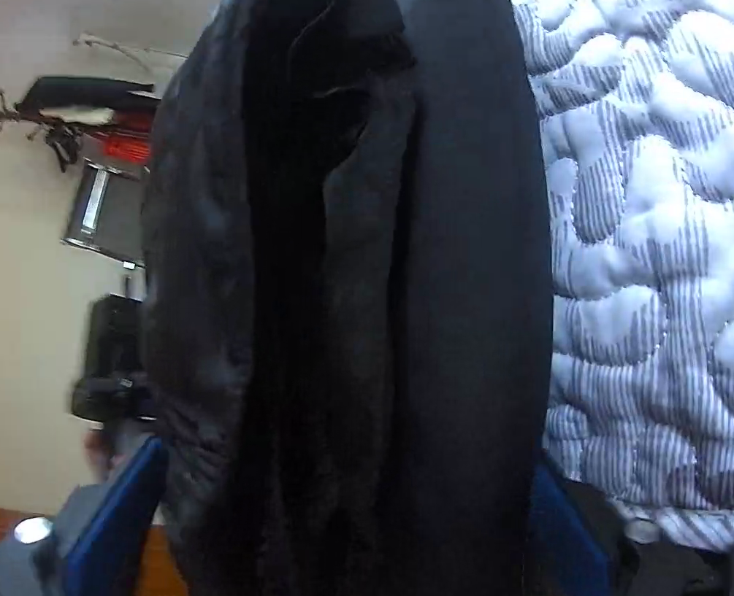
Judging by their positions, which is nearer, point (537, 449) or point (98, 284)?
point (537, 449)

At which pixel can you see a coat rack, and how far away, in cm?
[74,111], 180.1 cm

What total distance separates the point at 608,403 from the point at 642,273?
0.034m

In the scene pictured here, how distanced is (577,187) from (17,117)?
268.6cm

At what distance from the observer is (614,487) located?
0.318 ft

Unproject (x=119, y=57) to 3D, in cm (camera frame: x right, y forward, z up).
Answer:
(-151.3, 220.6, 153.4)

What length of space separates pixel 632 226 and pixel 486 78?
0.172ft

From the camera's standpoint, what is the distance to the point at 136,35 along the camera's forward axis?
7.155ft

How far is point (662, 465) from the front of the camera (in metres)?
0.086

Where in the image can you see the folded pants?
(359,294)

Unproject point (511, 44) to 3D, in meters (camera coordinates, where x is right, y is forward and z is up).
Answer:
(0.041, 0.107, 0.071)

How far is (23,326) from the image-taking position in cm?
187.6

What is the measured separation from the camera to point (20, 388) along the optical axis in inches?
72.46

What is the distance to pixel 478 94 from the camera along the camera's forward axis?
0.103 metres

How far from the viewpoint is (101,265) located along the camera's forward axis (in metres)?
2.144

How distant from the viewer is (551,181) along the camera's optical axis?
12.2 cm

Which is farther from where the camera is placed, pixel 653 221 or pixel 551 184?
pixel 551 184

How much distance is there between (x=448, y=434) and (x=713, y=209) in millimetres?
81

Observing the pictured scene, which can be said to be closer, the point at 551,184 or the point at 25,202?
the point at 551,184
